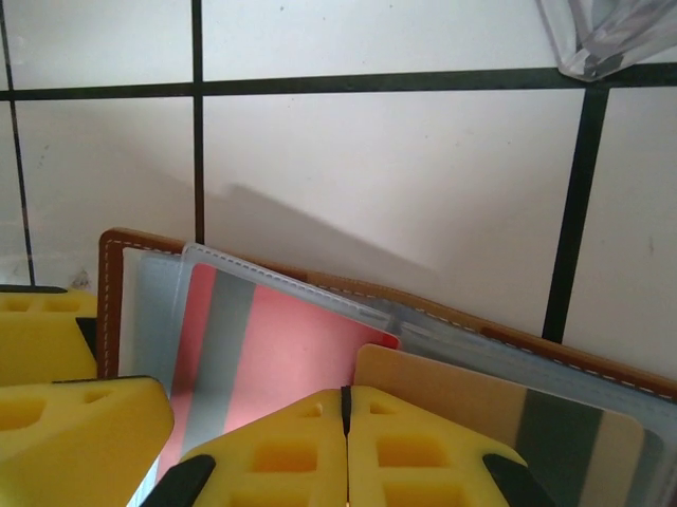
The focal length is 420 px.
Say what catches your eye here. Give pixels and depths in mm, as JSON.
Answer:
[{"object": "tan card", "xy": [465, 396], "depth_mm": 84}, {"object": "red card", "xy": [286, 359], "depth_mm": 99}]

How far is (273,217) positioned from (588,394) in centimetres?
8.4

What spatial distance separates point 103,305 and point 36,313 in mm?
26

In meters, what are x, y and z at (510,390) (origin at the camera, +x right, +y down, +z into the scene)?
(0.034, 0.026, 0.082)

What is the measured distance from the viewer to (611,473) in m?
0.078

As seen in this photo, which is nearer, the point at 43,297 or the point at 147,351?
the point at 147,351

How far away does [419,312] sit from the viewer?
9.5 centimetres

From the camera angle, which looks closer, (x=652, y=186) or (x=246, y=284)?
(x=652, y=186)

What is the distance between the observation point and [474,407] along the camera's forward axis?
84mm

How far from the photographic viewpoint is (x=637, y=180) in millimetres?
76

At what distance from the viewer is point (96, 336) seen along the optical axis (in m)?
0.118

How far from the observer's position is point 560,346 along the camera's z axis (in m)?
0.086

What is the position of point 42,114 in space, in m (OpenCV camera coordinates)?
(-0.112, -0.054, 0.156)

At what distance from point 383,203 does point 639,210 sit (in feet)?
0.166

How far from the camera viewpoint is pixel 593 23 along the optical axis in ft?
0.243

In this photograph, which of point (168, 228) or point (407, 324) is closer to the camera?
point (407, 324)

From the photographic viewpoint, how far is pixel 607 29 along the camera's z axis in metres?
0.073

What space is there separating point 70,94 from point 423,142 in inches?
5.13
